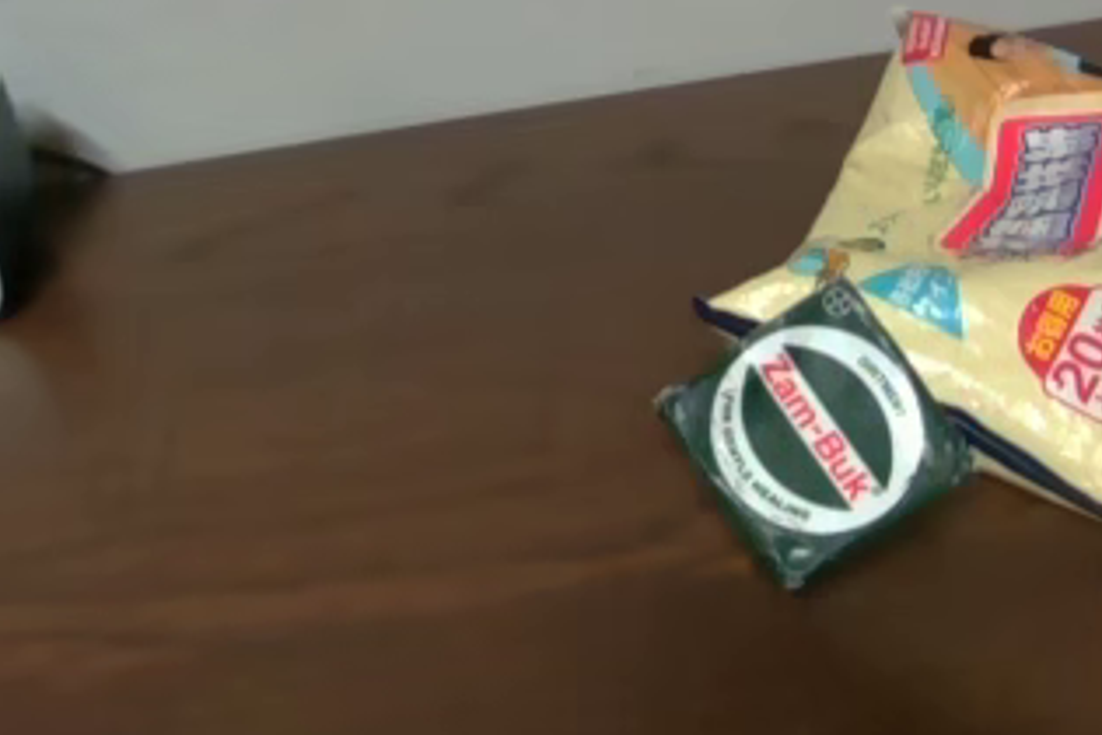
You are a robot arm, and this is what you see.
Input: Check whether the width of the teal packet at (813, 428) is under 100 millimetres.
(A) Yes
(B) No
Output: (A) Yes
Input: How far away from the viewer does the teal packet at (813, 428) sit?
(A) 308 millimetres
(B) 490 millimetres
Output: (A) 308 millimetres
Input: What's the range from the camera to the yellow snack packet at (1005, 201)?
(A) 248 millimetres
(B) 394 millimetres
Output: (B) 394 millimetres
